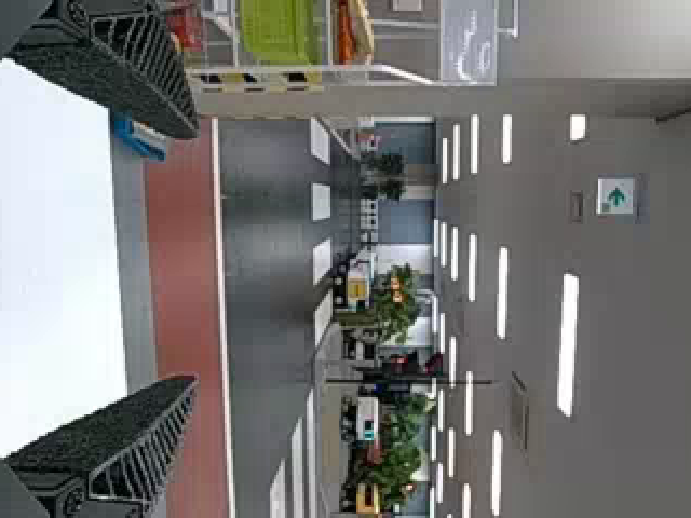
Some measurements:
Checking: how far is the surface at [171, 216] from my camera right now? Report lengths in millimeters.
2565 mm
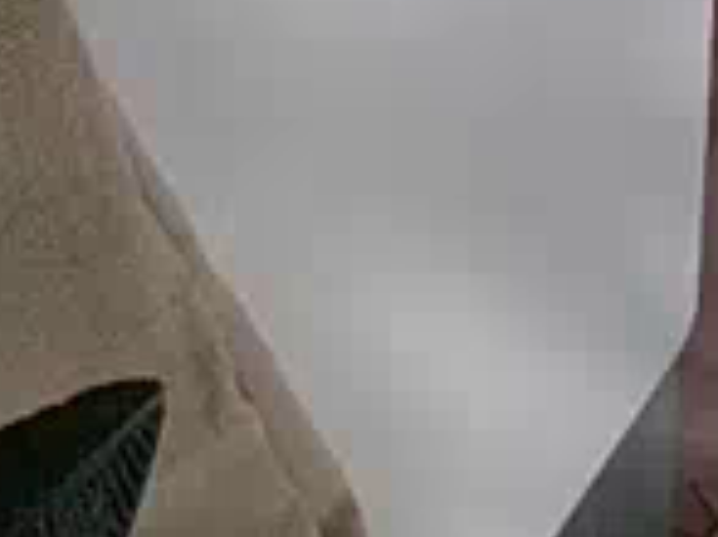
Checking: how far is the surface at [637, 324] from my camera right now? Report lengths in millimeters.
737 mm
